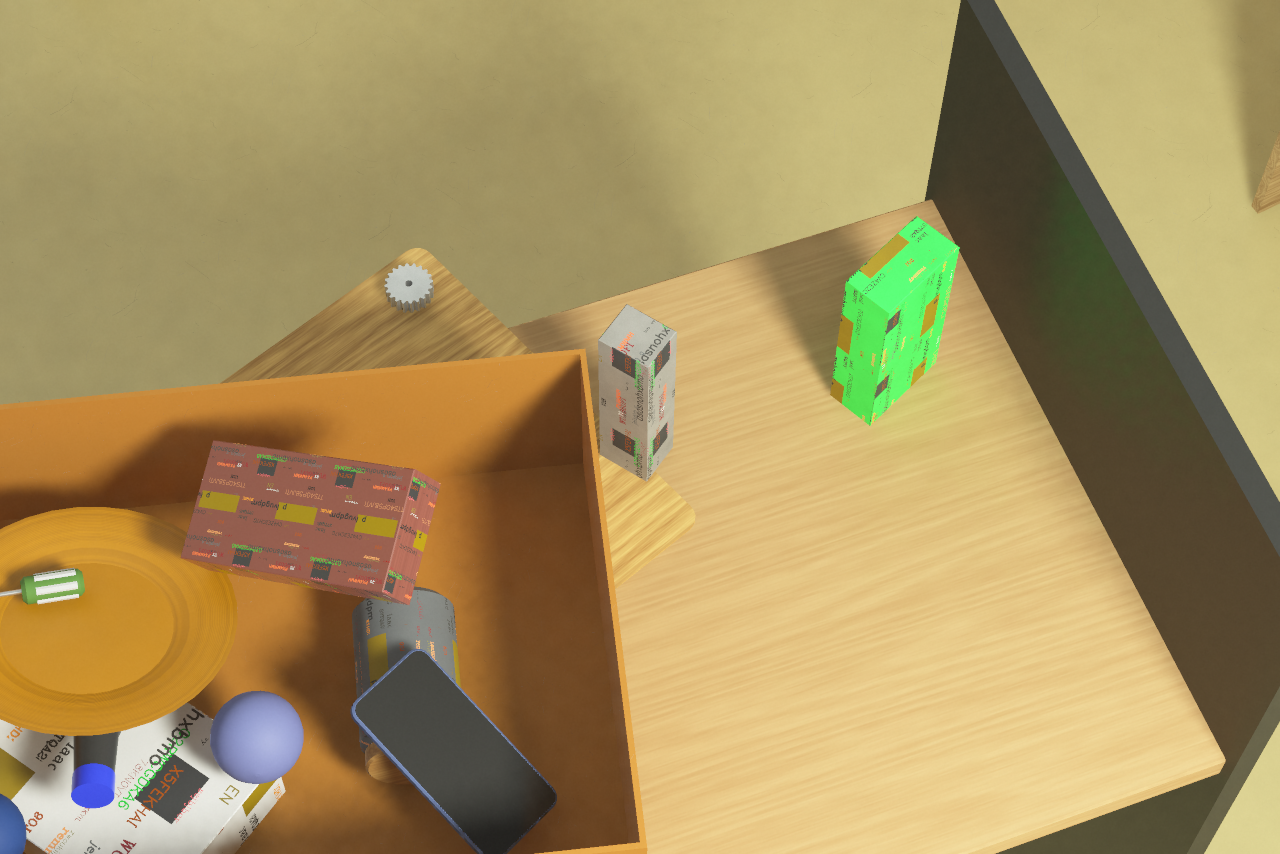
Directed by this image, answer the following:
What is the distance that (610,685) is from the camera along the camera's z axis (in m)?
1.892

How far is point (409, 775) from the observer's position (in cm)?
177.8

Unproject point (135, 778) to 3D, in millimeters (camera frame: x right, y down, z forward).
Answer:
(-369, 257, 1800)

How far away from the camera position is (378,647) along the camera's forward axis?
1836 mm

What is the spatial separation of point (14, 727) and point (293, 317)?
3.924 ft

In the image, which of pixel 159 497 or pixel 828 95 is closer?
pixel 159 497

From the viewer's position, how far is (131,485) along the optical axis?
1948mm

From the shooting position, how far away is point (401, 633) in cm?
183.7

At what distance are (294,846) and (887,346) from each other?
0.595m

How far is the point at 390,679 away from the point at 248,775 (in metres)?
0.123

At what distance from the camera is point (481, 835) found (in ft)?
5.837

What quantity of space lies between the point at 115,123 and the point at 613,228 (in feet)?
2.130

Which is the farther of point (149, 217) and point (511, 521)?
point (149, 217)

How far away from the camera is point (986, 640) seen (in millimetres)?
1929

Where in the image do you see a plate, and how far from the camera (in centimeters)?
(113,630), 179.5 centimeters

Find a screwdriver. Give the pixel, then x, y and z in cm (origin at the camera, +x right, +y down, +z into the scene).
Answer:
(50,586), at (-42.9, 11.6, 179.1)

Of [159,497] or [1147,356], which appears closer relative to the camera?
[1147,356]

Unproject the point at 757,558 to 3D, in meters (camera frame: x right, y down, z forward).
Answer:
(0.094, 0.105, 1.965)

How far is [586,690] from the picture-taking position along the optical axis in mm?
1900
